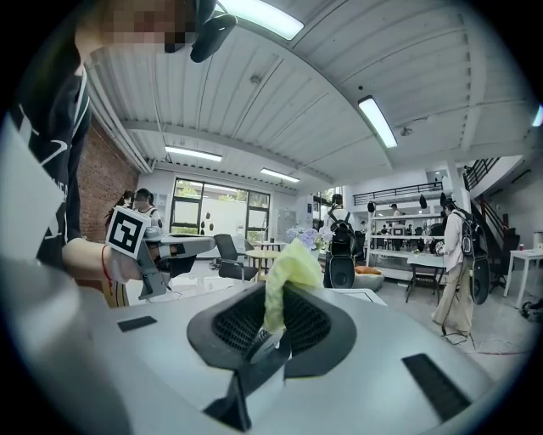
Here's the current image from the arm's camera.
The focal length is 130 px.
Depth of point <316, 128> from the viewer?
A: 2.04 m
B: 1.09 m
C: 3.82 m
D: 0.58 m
A
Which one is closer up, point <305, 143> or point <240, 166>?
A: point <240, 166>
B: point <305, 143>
B
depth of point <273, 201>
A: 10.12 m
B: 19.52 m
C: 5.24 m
C
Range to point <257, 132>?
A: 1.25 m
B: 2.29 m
B
